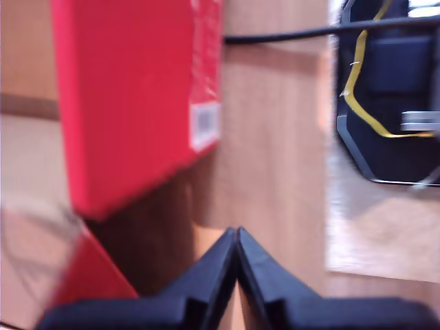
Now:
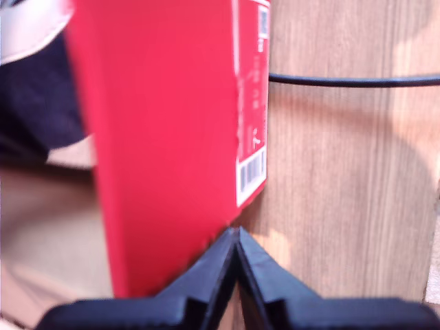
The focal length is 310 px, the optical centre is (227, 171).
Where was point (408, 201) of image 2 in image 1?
[306, 143]
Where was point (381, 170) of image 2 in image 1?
[284, 119]
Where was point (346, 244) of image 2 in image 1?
[260, 189]
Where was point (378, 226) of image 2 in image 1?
[285, 169]
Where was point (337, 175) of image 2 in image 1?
[249, 127]
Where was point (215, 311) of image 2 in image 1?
on the gripper
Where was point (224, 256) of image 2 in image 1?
on the gripper
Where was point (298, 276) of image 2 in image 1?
[223, 224]
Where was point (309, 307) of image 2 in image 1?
on the gripper
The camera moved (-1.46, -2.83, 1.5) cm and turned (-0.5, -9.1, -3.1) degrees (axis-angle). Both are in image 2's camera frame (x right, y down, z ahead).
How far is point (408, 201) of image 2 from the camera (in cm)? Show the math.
Match in image 1: (306, 143)
Lens distortion: small
Without the rotation = (306, 143) rotated by (0.5, 9.1, 3.1) degrees = (363, 145)
Parallax in y = 145 - 201 = -56 px
Pixels from centre = 145 - 171 = -26 px
Depth = (focal length * move down - pixels from centre * move ahead) / parallax = (310 * (-2.83) - (-26) * 1.5) / (-56) = (-877.3 - (-39)) / (-56) = -838.3 / (-56) = 15.0 cm
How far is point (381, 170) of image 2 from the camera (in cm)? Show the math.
Match in image 1: (284, 119)
Lens distortion: small
Without the rotation = (284, 119) rotated by (0.5, 9.1, 3.1) degrees = (340, 119)
Parallax in y = 119 - 170 = -51 px
Pixels from centre = 119 - 171 = -52 px
Depth = (focal length * move down - pixels from centre * move ahead) / parallax = (310 * (-2.83) - (-52) * 1.5) / (-51) = (-877.3 - (-78)) / (-51) = -799.3 / (-51) = 15.7 cm
